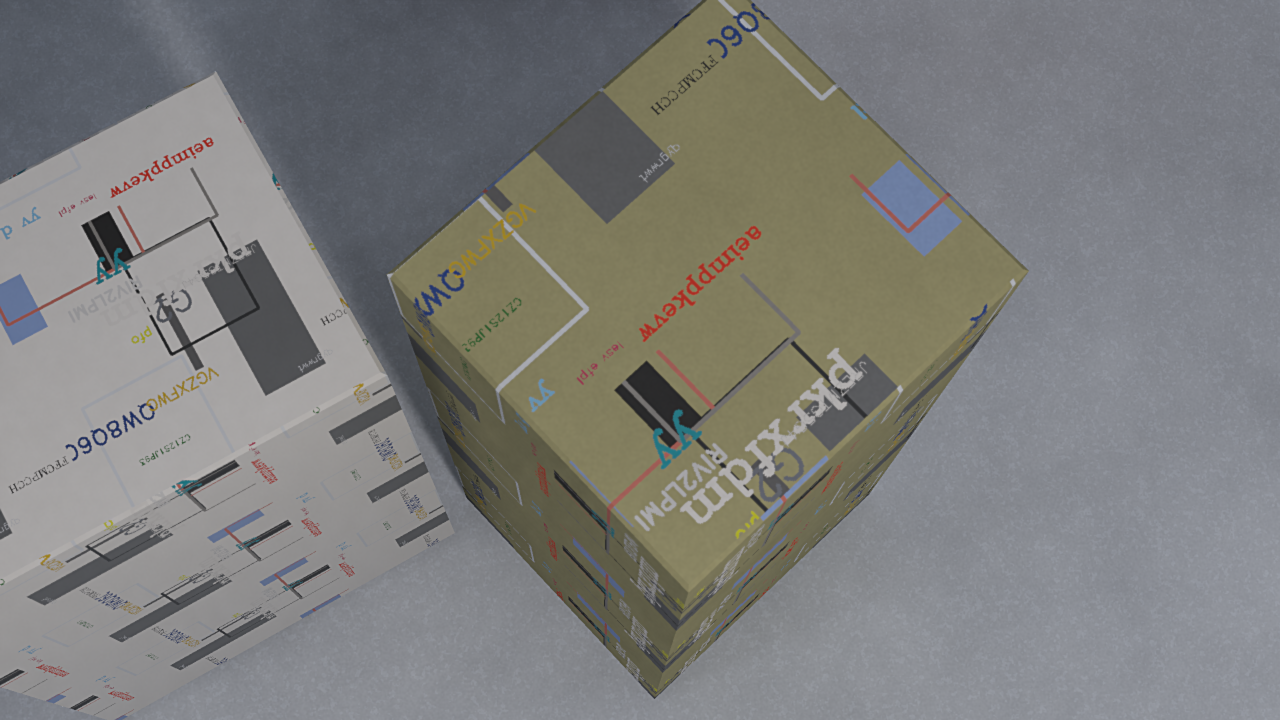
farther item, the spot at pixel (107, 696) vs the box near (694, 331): the spot at pixel (107, 696)
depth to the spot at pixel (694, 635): 40.1 centimeters
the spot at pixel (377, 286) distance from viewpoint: 51.2 centimeters
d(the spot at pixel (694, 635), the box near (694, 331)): 11.0 centimeters
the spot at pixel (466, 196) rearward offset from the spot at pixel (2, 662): 14.6 centimeters
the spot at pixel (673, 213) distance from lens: 31.4 centimeters
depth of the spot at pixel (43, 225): 34.2 centimeters
